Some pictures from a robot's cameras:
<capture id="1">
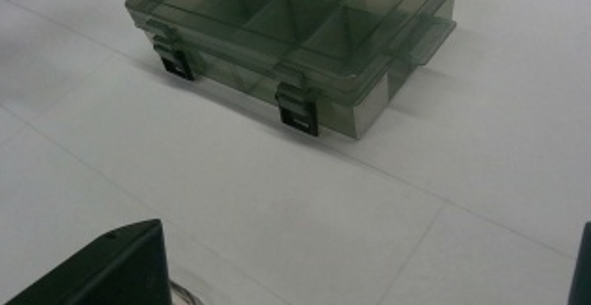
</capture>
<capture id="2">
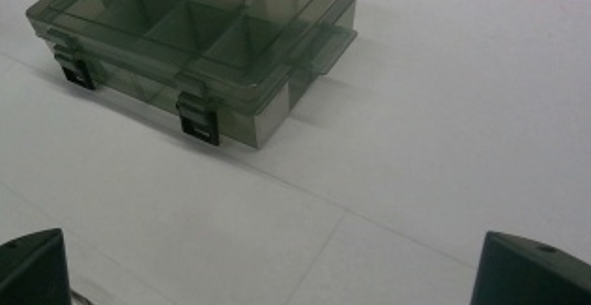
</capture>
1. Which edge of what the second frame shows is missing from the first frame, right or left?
Right
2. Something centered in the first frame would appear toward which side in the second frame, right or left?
Left
